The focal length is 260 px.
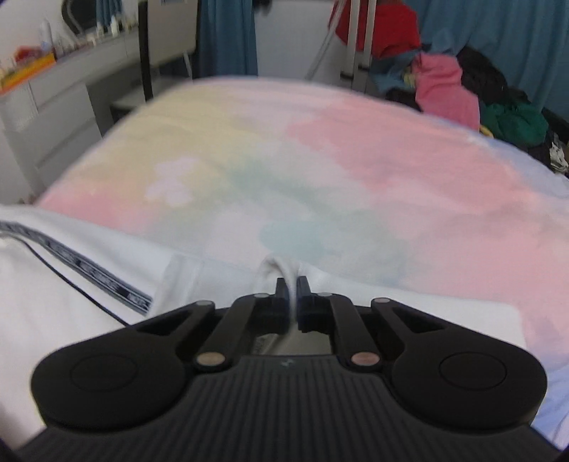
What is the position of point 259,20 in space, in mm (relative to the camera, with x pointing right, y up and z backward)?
(-192, 1336, -1339)

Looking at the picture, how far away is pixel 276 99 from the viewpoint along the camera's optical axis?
1.375 feet

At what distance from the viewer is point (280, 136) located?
1.169ft

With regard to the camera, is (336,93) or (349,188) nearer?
(349,188)

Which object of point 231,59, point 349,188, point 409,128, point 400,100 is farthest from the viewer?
point 231,59

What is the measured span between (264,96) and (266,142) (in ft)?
0.457

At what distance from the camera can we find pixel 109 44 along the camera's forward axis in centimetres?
80.5

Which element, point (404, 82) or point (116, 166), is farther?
point (404, 82)

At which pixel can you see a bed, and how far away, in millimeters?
[356,149], 339 millimeters

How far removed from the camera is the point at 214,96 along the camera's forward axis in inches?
17.14

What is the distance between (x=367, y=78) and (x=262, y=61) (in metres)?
0.796

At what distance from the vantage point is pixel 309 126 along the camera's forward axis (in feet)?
1.216

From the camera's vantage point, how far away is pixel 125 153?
340 mm

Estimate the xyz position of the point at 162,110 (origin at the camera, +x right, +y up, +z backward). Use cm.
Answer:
(-23.9, 21.5, -42.3)

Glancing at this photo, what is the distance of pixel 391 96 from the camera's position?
1.006 m

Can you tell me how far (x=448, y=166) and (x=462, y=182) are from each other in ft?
0.108

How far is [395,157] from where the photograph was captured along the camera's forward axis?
329 millimetres

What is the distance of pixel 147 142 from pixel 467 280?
18.01 inches
